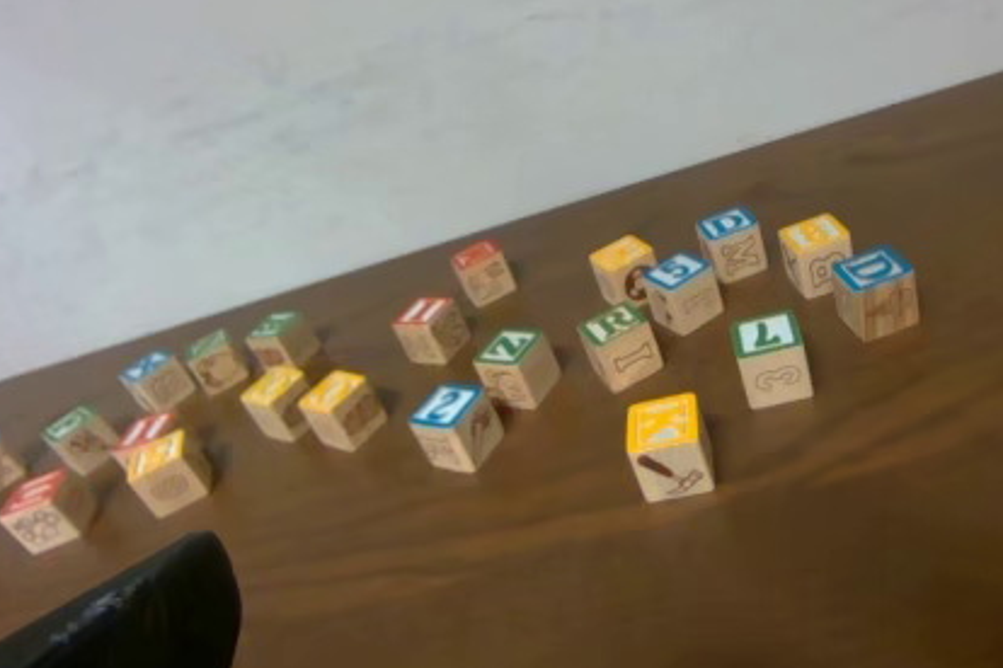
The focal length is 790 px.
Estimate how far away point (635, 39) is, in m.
0.571
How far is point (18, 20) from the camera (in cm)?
53.2
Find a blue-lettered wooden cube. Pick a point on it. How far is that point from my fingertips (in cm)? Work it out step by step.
Where the fingertips would meet: pixel (611, 592), depth ≈ 9.5 cm
Blue-lettered wooden cube: pixel (875, 274), depth ≈ 37.1 cm
Forward = object depth - fingertip depth = 37.1 - 9.5 = 27.6 cm
Right of the fingertips ≈ 12.5 cm
Down from the fingertips ≈ -4.9 cm
Total distance = √(forward² + right² + down²) = √(27.6² + 12.5² + (-4.9)²) = 30.7 cm
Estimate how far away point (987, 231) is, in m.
0.432
